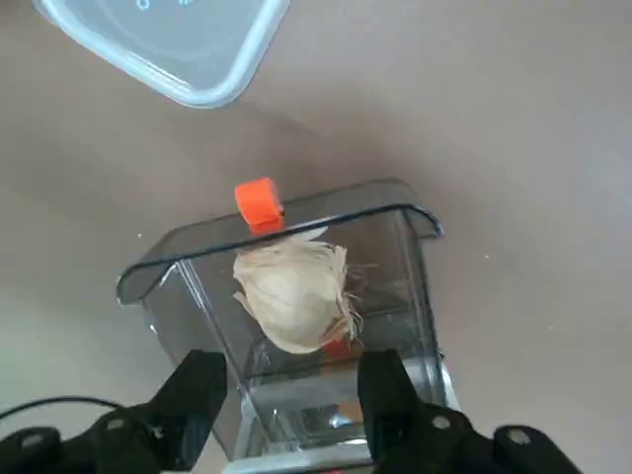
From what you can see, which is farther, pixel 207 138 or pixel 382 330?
pixel 382 330

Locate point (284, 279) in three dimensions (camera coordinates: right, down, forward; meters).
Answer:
(-0.016, 0.019, 0.183)

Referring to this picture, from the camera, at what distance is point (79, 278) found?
0.27m

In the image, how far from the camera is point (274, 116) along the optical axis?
0.699 feet

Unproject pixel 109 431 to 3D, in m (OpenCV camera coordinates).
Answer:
(-0.049, 0.044, 0.088)

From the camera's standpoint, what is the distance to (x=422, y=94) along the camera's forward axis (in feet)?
0.67

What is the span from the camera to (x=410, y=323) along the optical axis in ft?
0.82

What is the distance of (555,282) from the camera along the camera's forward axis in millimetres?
252

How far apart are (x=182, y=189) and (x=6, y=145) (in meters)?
0.11

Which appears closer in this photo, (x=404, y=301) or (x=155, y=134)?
(x=155, y=134)

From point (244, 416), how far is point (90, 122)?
19.6cm

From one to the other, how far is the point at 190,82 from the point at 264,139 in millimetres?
49

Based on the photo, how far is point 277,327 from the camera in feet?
0.62

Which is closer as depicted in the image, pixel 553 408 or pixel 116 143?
pixel 116 143

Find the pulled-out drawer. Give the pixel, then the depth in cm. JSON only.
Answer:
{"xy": [285, 296], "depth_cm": 18.5}

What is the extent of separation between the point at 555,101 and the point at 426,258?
0.11 metres

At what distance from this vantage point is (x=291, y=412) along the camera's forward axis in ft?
0.73

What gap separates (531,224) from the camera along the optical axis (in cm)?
23.5
